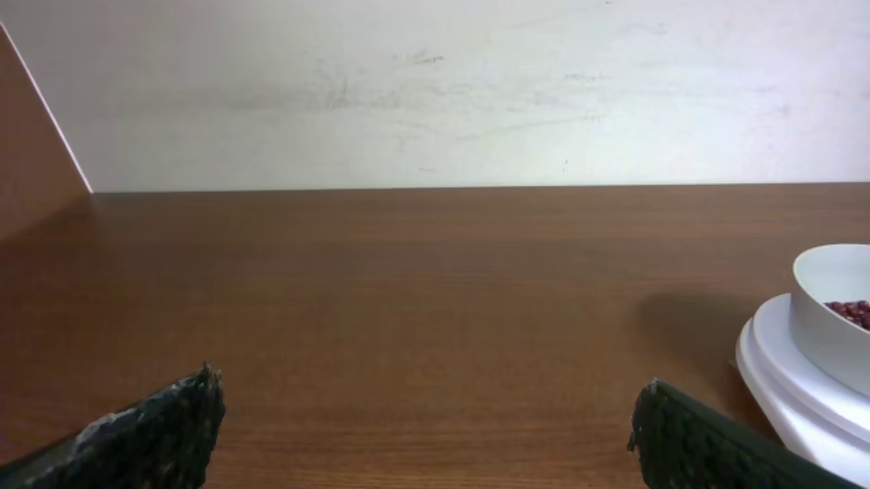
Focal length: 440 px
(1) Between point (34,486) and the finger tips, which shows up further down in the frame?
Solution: point (34,486)
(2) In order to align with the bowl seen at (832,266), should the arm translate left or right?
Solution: right
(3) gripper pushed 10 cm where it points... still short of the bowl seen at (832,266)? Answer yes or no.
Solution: yes
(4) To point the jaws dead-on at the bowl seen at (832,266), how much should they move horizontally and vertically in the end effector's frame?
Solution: right 27.1 cm / down 7.2 cm
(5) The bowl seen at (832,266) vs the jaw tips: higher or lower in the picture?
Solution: higher
